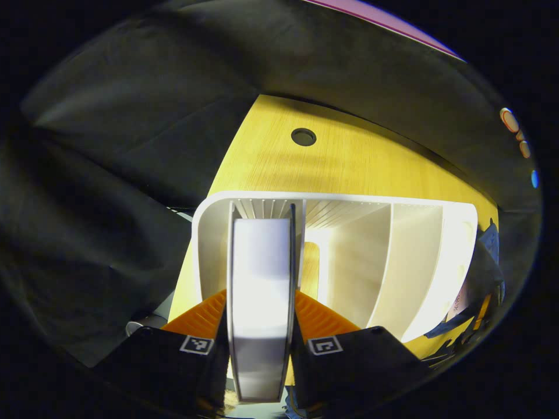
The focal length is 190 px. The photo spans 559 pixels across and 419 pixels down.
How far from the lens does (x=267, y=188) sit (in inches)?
14.50

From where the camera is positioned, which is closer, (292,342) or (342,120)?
(292,342)

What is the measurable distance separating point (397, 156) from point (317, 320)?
0.510 metres

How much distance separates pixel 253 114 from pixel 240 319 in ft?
1.530

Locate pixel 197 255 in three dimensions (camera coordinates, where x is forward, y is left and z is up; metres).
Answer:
(0.133, 0.065, -0.041)

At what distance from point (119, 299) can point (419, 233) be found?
0.920 metres

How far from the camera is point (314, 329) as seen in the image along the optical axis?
0.270 feet

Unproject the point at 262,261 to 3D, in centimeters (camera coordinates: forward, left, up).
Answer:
(11.0, 1.0, -3.6)

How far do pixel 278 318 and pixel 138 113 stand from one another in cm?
51.2

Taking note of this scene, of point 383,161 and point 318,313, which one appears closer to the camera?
point 318,313

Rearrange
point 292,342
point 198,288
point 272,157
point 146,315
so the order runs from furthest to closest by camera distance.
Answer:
point 146,315
point 272,157
point 198,288
point 292,342

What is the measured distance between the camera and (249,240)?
0.373ft

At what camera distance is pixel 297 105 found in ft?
1.375

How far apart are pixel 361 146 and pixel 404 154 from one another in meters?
0.153

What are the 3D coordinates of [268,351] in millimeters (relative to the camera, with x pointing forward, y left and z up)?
(84, 4, -100)

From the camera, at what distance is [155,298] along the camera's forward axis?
70.9cm

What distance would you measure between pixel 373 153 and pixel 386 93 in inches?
7.81

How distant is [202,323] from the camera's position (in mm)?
83

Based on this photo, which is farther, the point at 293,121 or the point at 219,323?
the point at 293,121

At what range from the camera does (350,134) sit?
422 millimetres

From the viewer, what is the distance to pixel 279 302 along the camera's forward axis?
100 millimetres

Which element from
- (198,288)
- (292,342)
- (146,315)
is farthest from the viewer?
(146,315)

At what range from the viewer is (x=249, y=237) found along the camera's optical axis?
11.4cm
